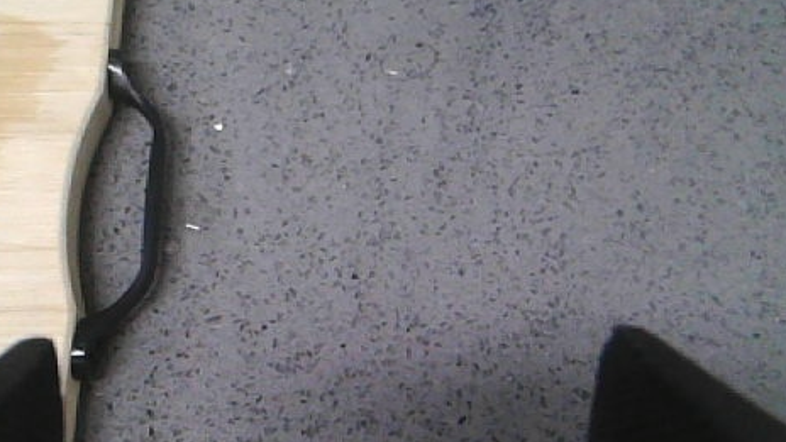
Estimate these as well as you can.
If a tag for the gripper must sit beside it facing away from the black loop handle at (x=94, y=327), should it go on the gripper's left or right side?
Right.
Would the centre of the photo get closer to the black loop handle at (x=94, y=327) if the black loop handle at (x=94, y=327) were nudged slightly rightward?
Yes.
